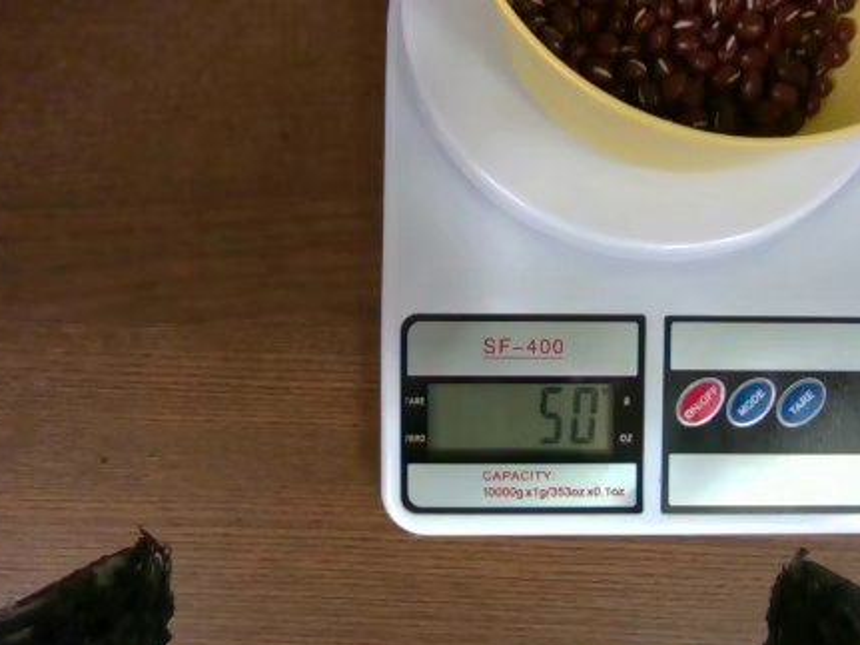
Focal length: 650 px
I need to move sideways to line up with the white scale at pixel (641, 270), and the move is 4.6 centimeters to the right.
To point right at the white scale, the image-frame shift for the gripper is up.
For the fingertips to be even with the white scale, the arm must advance 10.5 centimeters.
